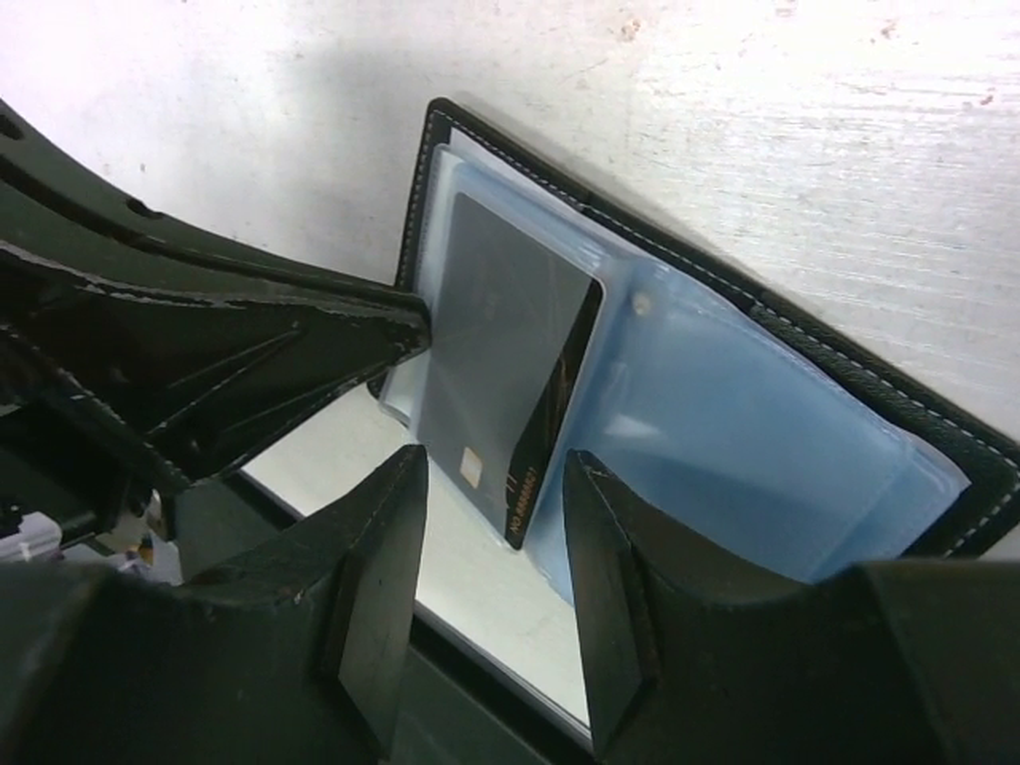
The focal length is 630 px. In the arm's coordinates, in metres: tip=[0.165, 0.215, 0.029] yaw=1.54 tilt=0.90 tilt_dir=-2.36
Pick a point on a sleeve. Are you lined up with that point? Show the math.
Sleeve: at (502, 353)
Going straight down, the gripper lands at: (540, 438)
Offset right in the image ≈ -0.014 m
Offset up in the image ≈ 0.021 m
Image right, in the arm's axes = (cos(yaw), sin(yaw)) = (cos(1.54), sin(1.54)) = (0.031, 1.000)
Image up, in the arm's axes = (-sin(yaw), cos(yaw)) = (-1.000, 0.031)
Move = offset right × image right + offset up × image up = -0.014 × (0.031, 1.000) + 0.021 × (-1.000, 0.031) = (-0.021, -0.013) m
Goal = tip + move = (0.165, 0.215) + (-0.021, -0.013) = (0.144, 0.202) m
Distance to move = √((-0.021)² + (-0.013)²) = 0.025 m
Lined up (within 0.02 m)? 0.025 ≥ 0.02, so no
